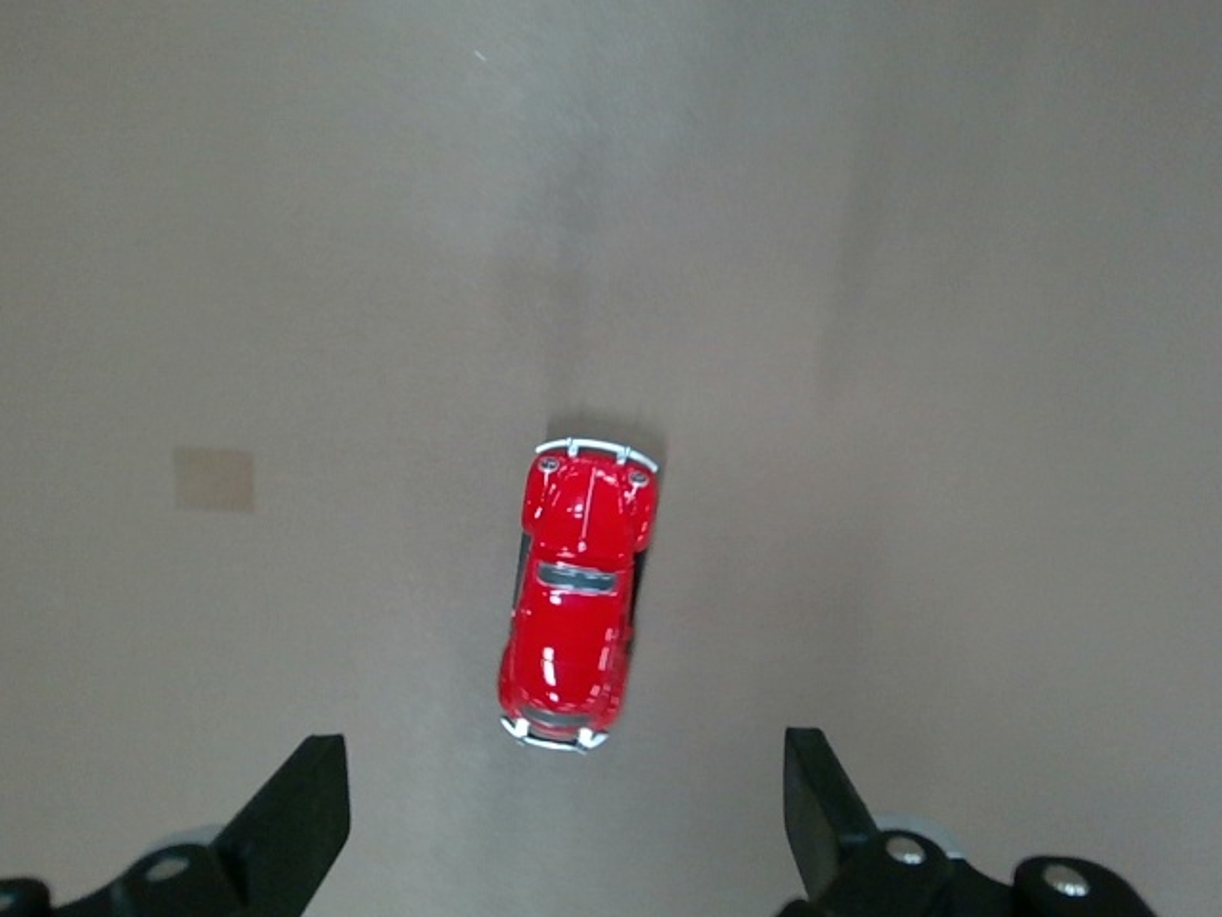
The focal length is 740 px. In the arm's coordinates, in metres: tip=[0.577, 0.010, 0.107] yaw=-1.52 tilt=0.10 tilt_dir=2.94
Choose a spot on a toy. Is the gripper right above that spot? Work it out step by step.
Toy: at (577, 593)
Going straight down, the gripper lands at: (592, 607)
Error right in the picture: about -0.005 m
Error up in the picture: about 0.005 m
Picture right, in the arm's axes = (cos(yaw), sin(yaw)) = (cos(-1.52), sin(-1.52)) = (0.051, -0.999)
Picture up, in the arm's axes = (-sin(yaw), cos(yaw)) = (0.999, 0.051)
Move = error right * picture right + error up * picture up = -0.005 * (0.051, -0.999) + 0.005 * (0.999, 0.051) = (0.005, 0.005) m
Target = tip + move = (0.577, 0.010) + (0.005, 0.005) = (0.582, 0.015) m
Length of the move = sqrt(0.005^2 + 0.005^2) = 0.007 m
Lined up (within 0.02 m)? 0.007 < 0.02, so yes
